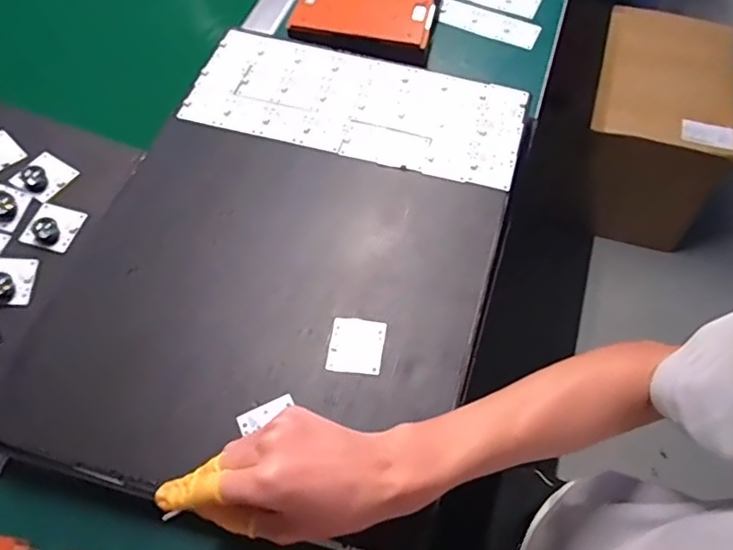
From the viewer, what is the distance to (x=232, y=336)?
528mm

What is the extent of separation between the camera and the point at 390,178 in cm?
58.4

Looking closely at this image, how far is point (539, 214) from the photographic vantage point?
1369mm

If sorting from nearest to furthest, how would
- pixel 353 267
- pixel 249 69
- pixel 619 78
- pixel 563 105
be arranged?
pixel 353 267
pixel 249 69
pixel 563 105
pixel 619 78

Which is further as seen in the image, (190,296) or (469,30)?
(469,30)

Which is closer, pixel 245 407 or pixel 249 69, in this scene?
pixel 245 407

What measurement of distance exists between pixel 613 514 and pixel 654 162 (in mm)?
831

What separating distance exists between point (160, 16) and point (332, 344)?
107.5 centimetres

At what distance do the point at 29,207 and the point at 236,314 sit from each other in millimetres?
254

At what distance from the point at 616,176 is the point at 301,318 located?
0.911m

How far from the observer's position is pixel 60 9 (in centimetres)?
121.1

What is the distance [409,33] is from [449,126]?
0.151 meters

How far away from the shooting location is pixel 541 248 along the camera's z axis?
56.26 inches

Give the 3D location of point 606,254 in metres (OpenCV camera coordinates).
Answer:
(0.583, -0.050, 1.374)

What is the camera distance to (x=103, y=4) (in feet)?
4.058

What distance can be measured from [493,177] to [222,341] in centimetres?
30.0

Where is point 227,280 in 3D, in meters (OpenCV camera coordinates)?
(-0.126, 0.005, 0.554)

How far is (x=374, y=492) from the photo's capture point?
375 mm

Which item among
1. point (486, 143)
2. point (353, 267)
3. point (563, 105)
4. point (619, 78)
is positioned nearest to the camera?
point (353, 267)

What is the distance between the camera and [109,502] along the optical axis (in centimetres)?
48.3

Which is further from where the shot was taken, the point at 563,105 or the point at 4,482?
the point at 563,105

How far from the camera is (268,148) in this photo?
61.2 centimetres

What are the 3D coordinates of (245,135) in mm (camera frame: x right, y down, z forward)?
(-124, -144, 620)
